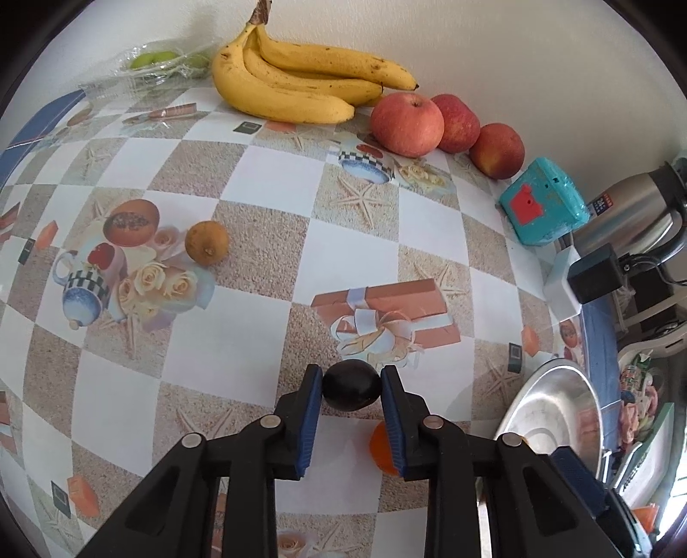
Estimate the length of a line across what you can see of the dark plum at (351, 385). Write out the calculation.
Real size ≈ 2.5 cm
Opposite edges: (340, 361), (361, 408)
Size in pixels = √((361 − 340)² + (408 − 361)²) = 51 px
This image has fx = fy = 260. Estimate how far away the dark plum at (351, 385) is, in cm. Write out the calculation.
Depth = focal length × real size / size in pixels = 260 × 2.5 / 51 = 12.7 cm
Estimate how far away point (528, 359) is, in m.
0.194
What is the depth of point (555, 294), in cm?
22.7
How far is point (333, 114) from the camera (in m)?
0.197
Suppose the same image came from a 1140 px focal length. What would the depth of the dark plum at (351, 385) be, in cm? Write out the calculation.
Depth = focal length × real size / size in pixels = 1140 × 2.5 / 51 = 55.9 cm
